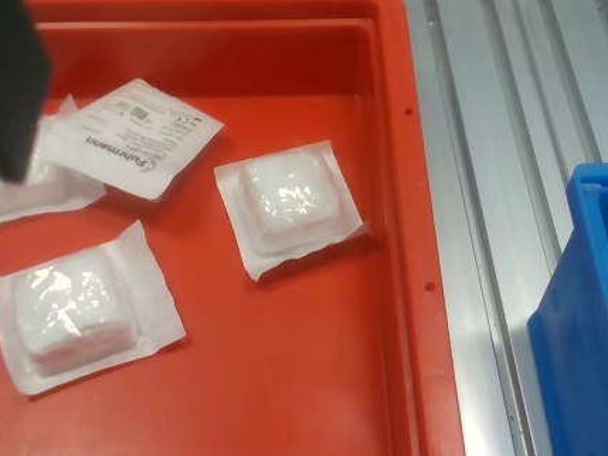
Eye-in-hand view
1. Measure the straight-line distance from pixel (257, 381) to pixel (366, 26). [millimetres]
approximately 208 mm
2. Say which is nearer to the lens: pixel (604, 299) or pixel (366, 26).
pixel (604, 299)
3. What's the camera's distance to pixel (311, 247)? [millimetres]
approximately 471 mm
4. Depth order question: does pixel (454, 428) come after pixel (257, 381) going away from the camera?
no
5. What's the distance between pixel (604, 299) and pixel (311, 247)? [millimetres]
approximately 177 mm
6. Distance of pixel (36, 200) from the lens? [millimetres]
approximately 492 mm
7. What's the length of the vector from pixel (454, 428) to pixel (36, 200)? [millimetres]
approximately 270 mm
